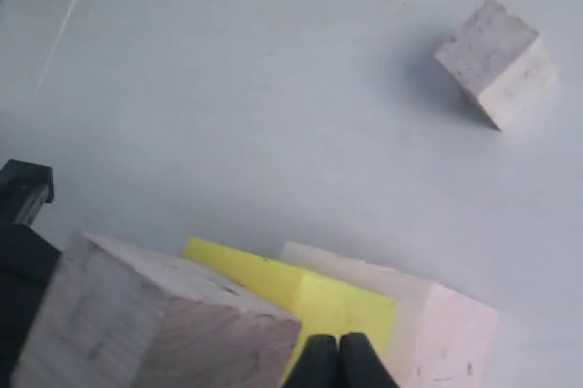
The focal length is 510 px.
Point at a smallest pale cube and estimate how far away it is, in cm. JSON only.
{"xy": [496, 56], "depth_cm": 24.5}
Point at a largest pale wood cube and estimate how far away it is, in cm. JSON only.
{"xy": [153, 359], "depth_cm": 11.7}
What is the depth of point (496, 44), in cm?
24.6
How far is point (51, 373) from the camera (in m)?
0.133
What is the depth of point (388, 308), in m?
0.196
